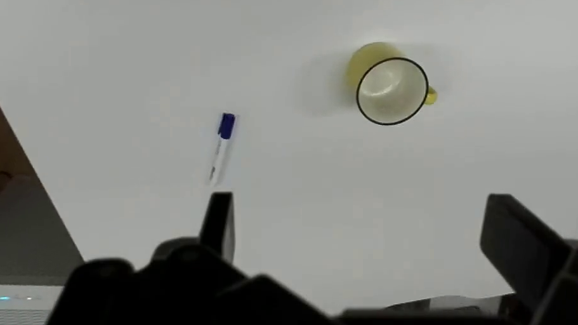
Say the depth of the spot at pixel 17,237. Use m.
1.387m
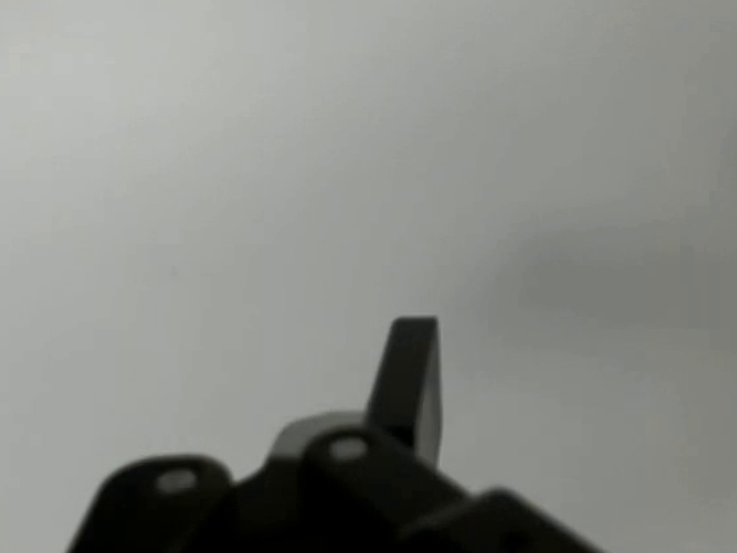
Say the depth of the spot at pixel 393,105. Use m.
0.262m
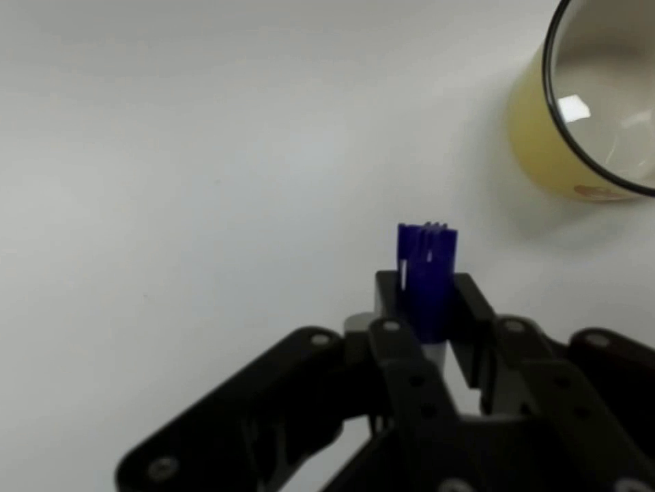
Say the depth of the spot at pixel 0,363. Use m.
0.312m
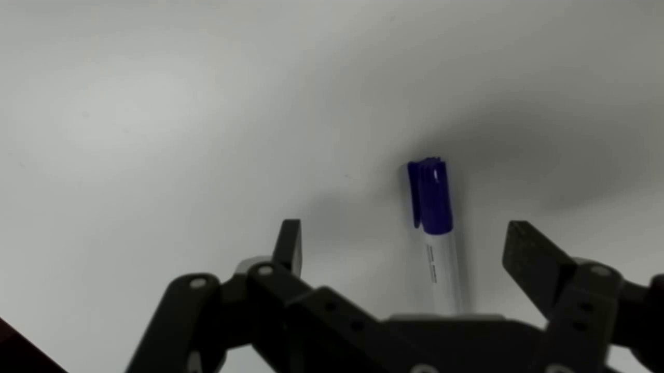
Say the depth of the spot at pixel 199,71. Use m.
0.195m
